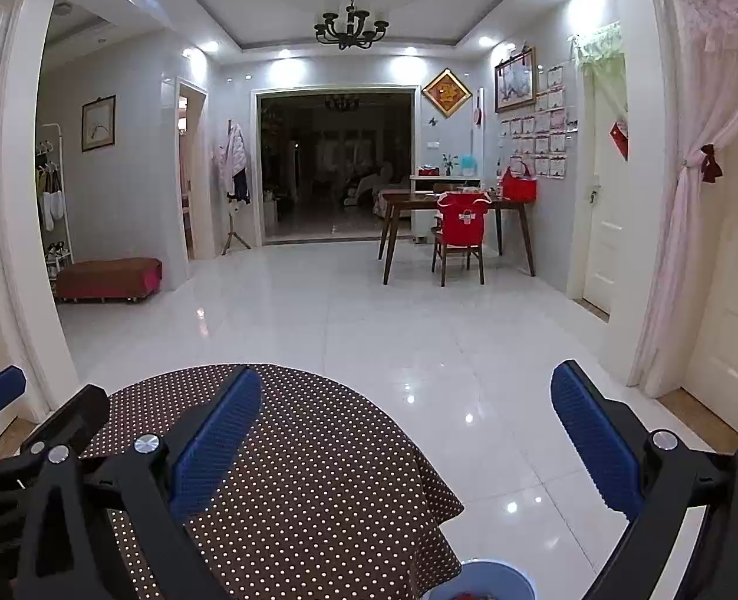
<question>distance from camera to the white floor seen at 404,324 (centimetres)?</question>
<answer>about 239.2 centimetres</answer>
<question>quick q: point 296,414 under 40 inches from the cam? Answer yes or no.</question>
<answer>yes</answer>
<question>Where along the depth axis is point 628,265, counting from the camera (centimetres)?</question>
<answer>about 144.8 centimetres</answer>
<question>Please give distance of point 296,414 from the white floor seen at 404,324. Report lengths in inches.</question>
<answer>about 75.7 inches</answer>
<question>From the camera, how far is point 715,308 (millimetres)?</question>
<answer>about 1117 millimetres</answer>
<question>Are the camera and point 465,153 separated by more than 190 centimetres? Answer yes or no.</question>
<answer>yes</answer>
